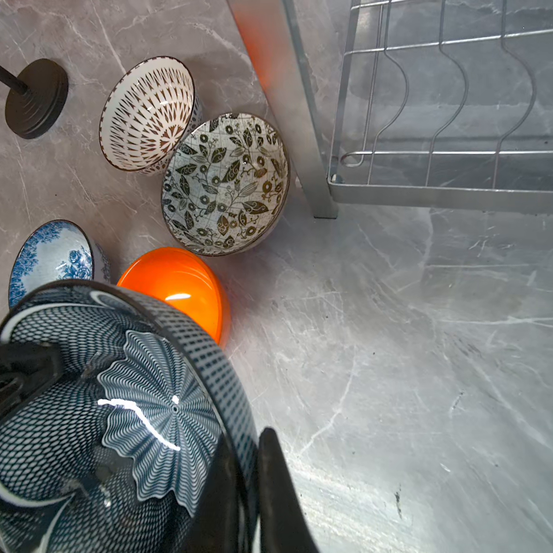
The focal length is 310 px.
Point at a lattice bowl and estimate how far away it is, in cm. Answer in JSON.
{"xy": [153, 106], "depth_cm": 34.2}
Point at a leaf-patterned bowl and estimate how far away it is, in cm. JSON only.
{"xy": [227, 177], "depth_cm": 30.3}
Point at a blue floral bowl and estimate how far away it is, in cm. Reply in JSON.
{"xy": [58, 254], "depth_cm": 35.1}
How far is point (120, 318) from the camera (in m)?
0.13
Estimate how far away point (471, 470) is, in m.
0.21
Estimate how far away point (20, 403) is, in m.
0.12
